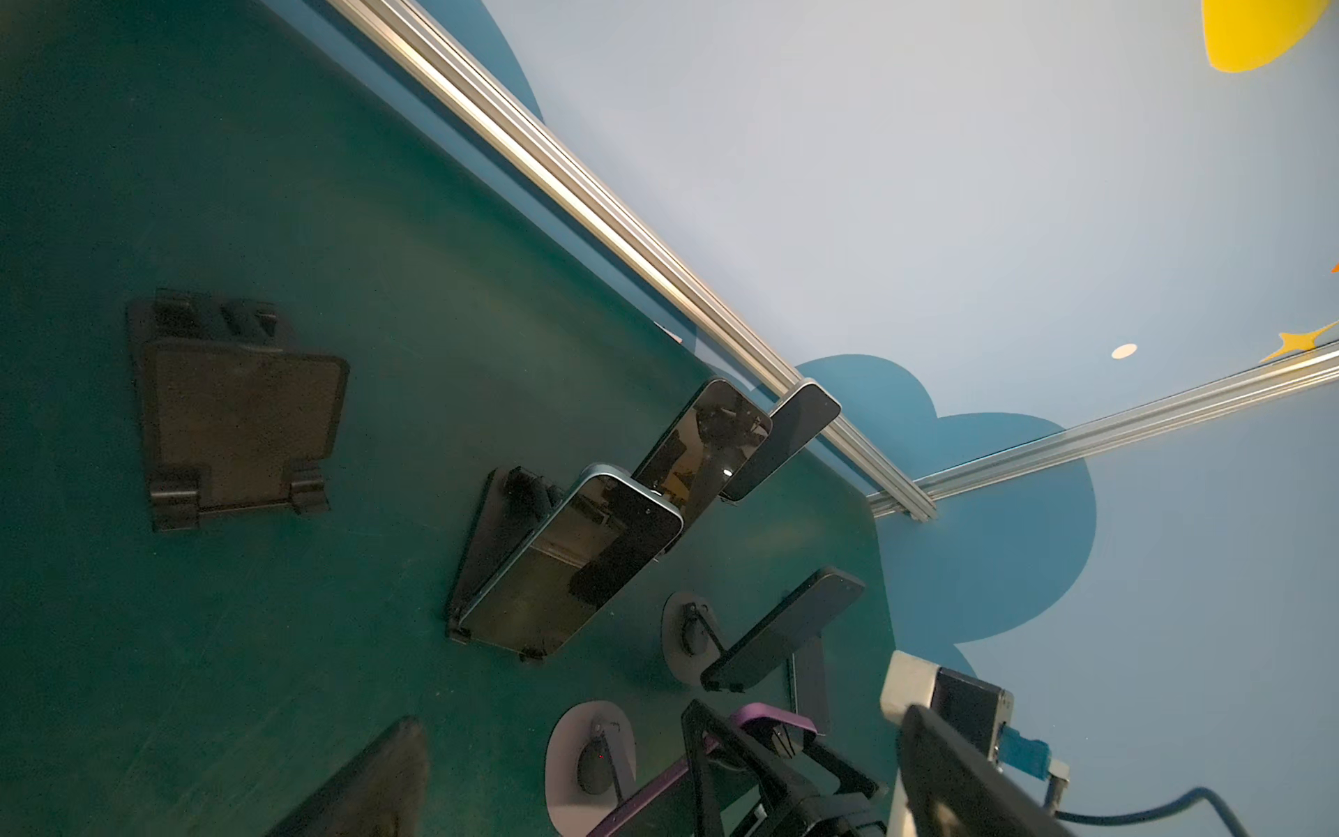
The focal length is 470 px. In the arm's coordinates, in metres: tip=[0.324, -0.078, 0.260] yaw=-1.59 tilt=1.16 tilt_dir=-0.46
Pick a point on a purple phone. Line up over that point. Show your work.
Purple phone: pixel (771, 720)
Where the gripper would land: (330, 745)
Offset right in the image ~ 0.183 m
Offset up in the image ~ 0.010 m
Image right, in the arm's axes = (cos(yaw), sin(yaw)) = (cos(-1.59), sin(-1.59)) = (-0.019, -1.000)
Image up, in the arm's axes = (-sin(yaw), cos(yaw)) = (1.000, -0.019)
Move = offset right * image right + offset up * image up = 0.183 * (-0.019, -1.000) + 0.010 * (1.000, -0.019) = (0.007, -0.183) m
Target = tip + move = (0.324, -0.078) + (0.007, -0.183) = (0.331, -0.261) m
Length of the move = sqrt(0.007**2 + (-0.183)**2) = 0.183 m
Lined up before moving (within 0.02 m)? 0.183 >= 0.02, so no
